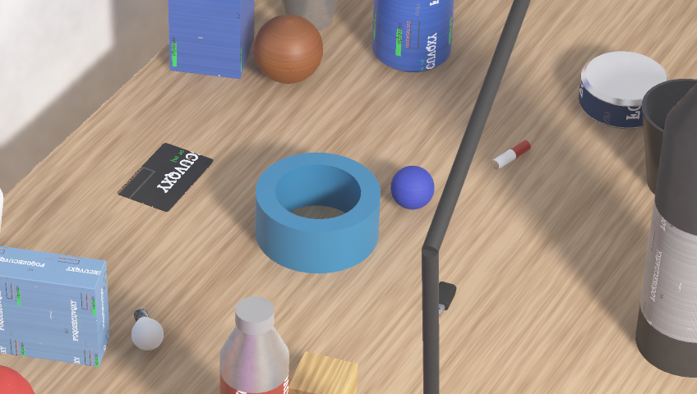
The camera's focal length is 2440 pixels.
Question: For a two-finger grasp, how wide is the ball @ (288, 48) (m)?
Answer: 0.06

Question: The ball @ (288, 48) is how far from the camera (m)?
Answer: 2.31

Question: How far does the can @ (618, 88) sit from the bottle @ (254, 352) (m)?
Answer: 0.58

